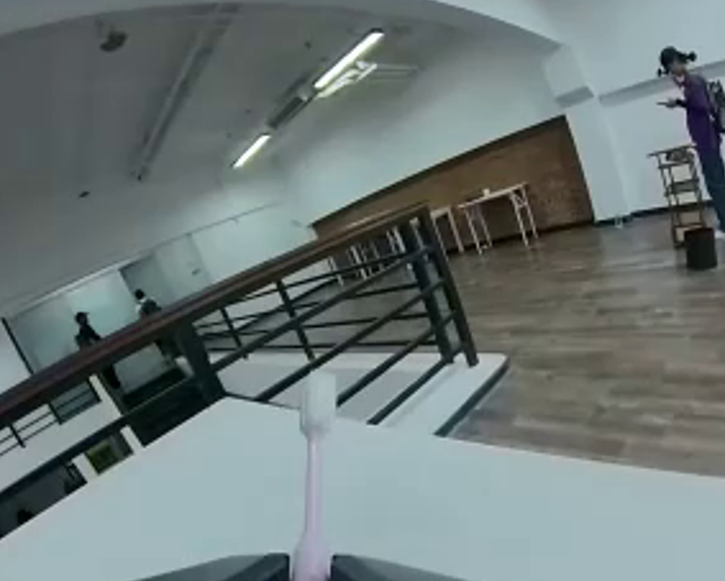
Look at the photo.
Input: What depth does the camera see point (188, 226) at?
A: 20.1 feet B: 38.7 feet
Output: A
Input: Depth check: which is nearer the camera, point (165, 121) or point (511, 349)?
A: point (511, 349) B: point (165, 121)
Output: A
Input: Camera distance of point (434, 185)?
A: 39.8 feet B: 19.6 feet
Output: B
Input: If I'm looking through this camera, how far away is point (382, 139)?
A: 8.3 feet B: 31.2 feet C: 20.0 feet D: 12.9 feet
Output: C
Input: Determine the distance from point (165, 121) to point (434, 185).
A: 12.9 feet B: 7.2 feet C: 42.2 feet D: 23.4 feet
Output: A
